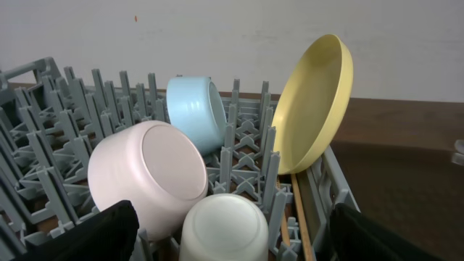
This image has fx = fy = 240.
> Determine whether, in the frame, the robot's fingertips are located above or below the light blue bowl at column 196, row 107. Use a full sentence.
In the frame, the robot's fingertips are below the light blue bowl at column 196, row 107.
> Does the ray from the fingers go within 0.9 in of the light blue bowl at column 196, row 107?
No.
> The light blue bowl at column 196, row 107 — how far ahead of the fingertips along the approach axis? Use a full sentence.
Along the tool axis, the light blue bowl at column 196, row 107 sits beyond the tool tip by 19.8 cm.
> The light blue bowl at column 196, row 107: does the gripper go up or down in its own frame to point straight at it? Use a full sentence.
In the gripper's frame, the vertical direction toward the light blue bowl at column 196, row 107 is down.
